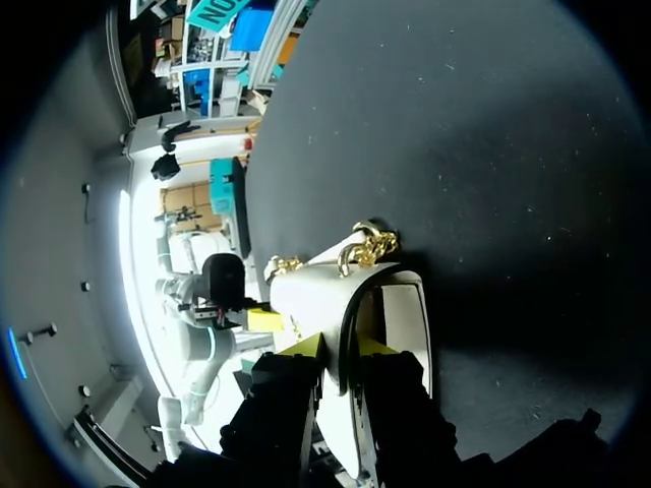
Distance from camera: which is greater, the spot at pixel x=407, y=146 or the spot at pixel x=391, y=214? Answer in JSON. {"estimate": "spot at pixel x=391, y=214"}
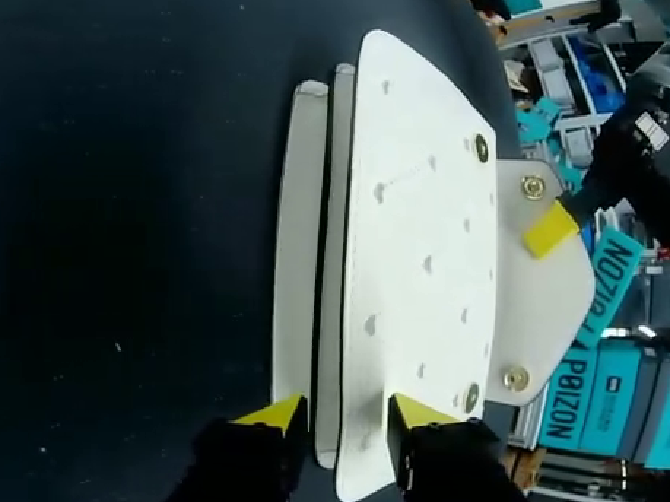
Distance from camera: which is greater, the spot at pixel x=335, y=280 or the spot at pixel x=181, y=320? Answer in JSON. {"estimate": "spot at pixel x=335, y=280"}
